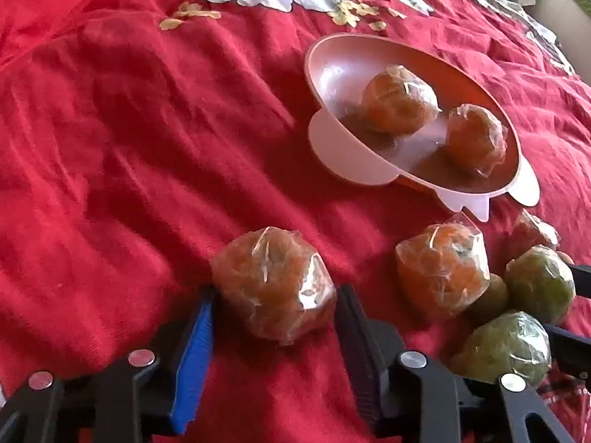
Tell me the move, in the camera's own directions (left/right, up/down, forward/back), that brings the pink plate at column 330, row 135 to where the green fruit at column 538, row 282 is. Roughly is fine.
right: 100 millimetres, down: 68 millimetres, back: 26 millimetres

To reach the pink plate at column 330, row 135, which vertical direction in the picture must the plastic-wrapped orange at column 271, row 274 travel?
up

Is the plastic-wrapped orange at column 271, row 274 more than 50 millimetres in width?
no

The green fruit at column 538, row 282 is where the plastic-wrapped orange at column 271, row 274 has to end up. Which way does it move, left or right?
right

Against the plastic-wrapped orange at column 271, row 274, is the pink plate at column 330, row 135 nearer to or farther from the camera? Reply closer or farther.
farther

